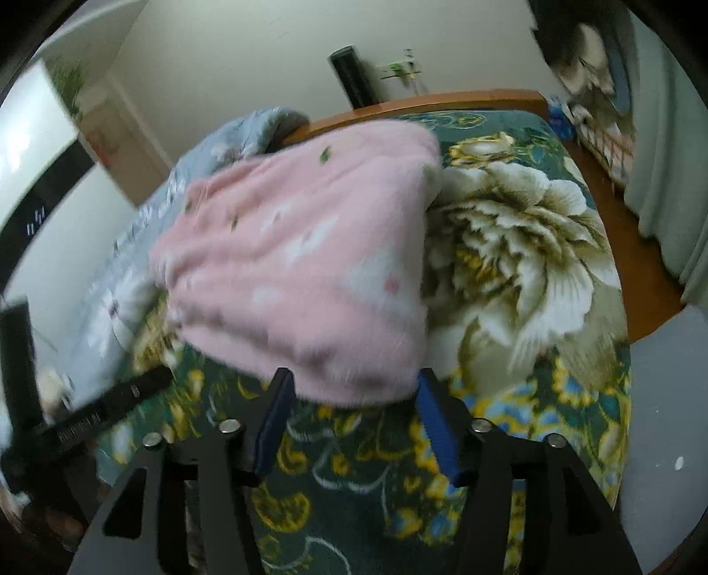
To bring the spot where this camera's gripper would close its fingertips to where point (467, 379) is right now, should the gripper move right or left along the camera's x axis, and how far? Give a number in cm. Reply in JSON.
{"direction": "right", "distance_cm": 6.1}

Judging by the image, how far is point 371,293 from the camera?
0.11 meters

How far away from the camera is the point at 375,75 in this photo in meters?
1.10

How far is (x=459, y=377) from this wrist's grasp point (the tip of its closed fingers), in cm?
5.8

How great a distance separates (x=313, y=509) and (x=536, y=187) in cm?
31.1

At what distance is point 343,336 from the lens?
10.3cm

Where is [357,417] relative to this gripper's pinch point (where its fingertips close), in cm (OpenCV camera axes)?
(0.1, 2.8, 1.8)

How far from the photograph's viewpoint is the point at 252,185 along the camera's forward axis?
0.729ft

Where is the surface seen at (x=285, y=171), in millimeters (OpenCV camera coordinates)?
(-59, -116, 210)

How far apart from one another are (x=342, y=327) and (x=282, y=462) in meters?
0.10

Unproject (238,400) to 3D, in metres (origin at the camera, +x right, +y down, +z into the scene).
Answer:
(-0.087, 0.071, 0.182)

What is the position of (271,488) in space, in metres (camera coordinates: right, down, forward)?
(-0.051, 0.113, 0.135)

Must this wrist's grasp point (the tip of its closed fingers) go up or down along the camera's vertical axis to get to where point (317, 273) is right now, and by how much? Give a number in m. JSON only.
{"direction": "up", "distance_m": 0.051}

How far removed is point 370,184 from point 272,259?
0.07m

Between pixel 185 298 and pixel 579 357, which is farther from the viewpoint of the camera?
pixel 185 298

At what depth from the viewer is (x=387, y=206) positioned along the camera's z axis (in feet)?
0.41

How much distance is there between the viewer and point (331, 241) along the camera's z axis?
124mm

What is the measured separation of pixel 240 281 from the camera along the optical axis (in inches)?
6.25

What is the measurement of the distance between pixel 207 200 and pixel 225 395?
206 mm

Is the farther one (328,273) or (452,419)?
(328,273)

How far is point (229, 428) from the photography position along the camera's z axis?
0.07m

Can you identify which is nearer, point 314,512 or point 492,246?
point 314,512

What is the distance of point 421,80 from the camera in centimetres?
106.6

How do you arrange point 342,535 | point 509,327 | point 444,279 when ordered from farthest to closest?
point 444,279
point 509,327
point 342,535

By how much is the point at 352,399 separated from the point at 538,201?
0.23m

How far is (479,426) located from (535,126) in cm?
42.3

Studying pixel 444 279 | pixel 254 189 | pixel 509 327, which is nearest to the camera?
pixel 509 327
